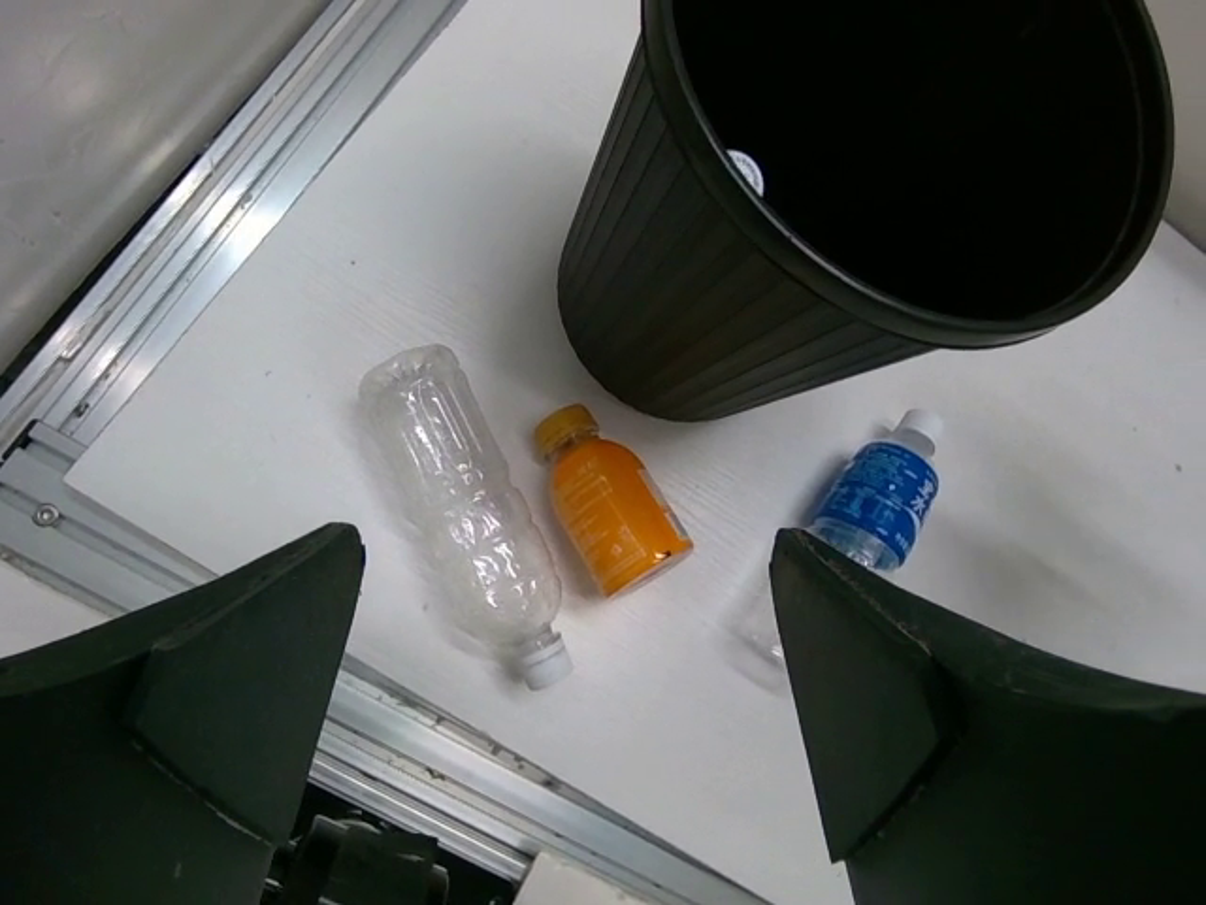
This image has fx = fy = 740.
Trading the positions of the blue-labelled bottle @ column 873, row 510 and the white cap @ column 547, row 664, which of them, the blue-labelled bottle @ column 873, row 510 or the white cap @ column 547, row 664, moves to the right?
the white cap
If objects were handed over in order from the top of the image to the bottom, which of the blue-labelled bottle @ column 873, row 510 or the white cap @ column 547, row 664 would be handed over first?
the blue-labelled bottle
Turn this photo 90° to the right: does the blue-labelled bottle @ column 873, row 510 end up above or below the white cap @ column 547, row 664?
below
If the photo were rotated 90 degrees clockwise, which would be further right: the white cap @ column 547, row 664 or the orange bottle @ column 613, row 510?
the orange bottle
